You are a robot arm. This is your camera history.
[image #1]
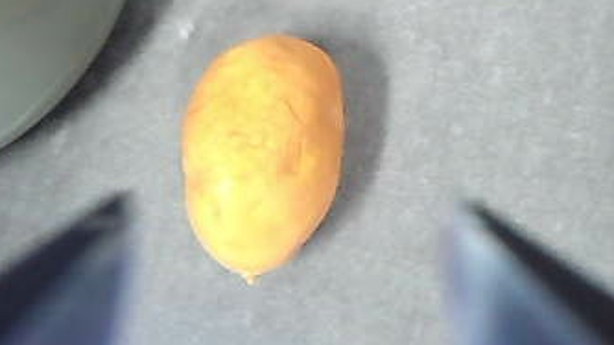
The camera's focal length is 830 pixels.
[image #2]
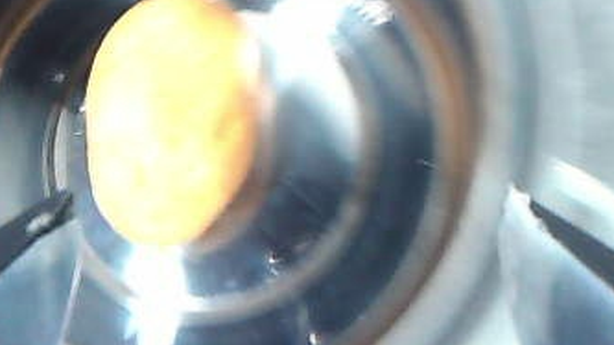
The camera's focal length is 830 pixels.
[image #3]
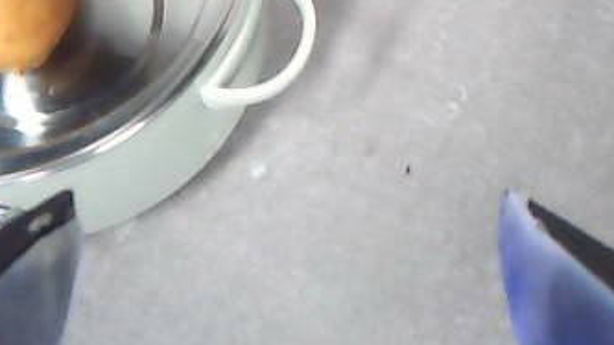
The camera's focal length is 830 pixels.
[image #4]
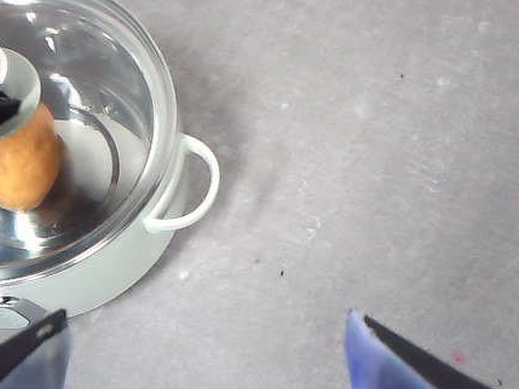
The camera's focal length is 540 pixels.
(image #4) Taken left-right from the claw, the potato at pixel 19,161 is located 13.6 cm left.
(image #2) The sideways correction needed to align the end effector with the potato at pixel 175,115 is 3.7 cm left.
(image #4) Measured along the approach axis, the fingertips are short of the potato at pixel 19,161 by 26.7 cm.
